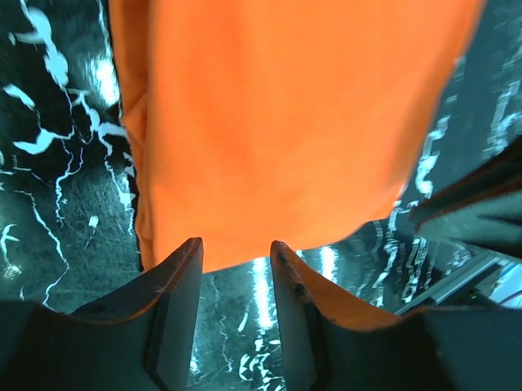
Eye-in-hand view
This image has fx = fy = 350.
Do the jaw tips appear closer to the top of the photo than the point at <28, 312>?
yes
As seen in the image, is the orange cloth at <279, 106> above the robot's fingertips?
yes
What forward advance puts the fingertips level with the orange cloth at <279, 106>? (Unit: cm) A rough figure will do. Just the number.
7
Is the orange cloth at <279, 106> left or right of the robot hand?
right
